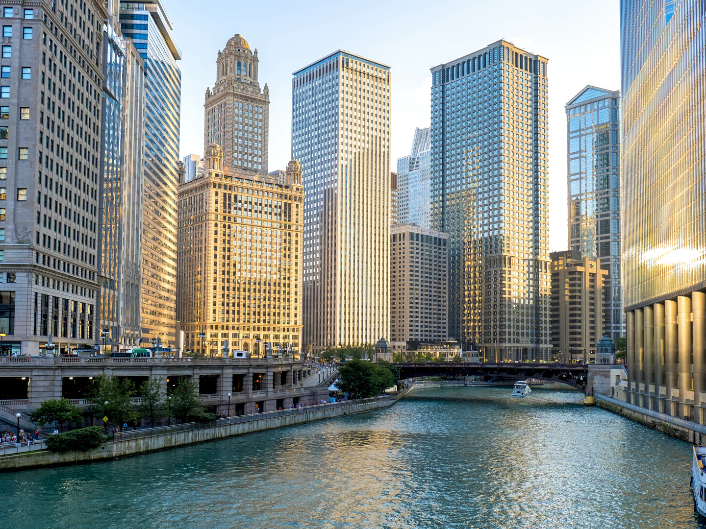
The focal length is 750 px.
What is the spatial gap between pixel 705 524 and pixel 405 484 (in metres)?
25.3

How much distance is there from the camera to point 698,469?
2327 inches

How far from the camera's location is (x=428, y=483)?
2727 inches

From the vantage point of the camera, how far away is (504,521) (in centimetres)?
5493

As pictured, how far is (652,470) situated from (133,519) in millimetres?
50019

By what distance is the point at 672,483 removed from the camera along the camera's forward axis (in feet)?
222

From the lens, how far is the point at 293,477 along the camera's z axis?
68927mm

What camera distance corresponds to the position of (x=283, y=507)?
2257 inches

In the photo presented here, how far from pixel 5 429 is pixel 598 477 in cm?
5964

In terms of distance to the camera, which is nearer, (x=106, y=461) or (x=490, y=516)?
(x=490, y=516)

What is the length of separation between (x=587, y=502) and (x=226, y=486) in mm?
30134

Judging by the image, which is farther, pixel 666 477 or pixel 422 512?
pixel 666 477

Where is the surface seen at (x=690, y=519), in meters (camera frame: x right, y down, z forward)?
(24.32, 18.41, 54.27)

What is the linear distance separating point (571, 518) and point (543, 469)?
2195 cm

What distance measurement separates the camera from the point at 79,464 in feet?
236

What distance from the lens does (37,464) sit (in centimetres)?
6894

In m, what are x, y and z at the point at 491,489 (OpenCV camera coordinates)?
(12.27, 19.98, 66.84)

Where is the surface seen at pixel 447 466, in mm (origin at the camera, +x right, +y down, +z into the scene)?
(9977, 21224, 79083)

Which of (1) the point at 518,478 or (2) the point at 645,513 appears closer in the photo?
(2) the point at 645,513

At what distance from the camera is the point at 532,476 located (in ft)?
241

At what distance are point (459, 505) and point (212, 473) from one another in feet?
78.0
